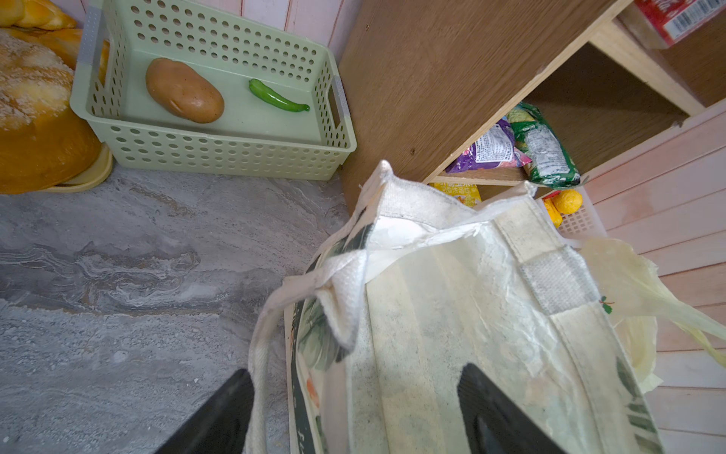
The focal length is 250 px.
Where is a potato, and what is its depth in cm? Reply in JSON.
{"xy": [185, 93], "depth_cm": 32.0}
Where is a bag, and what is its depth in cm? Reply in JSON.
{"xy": [525, 319], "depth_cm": 18.5}
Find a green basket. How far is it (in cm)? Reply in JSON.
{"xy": [268, 145], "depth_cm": 31.3}
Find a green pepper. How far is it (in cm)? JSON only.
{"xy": [261, 90], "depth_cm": 40.8}
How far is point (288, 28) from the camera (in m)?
0.412
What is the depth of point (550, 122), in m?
0.428
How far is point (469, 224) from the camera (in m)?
0.177
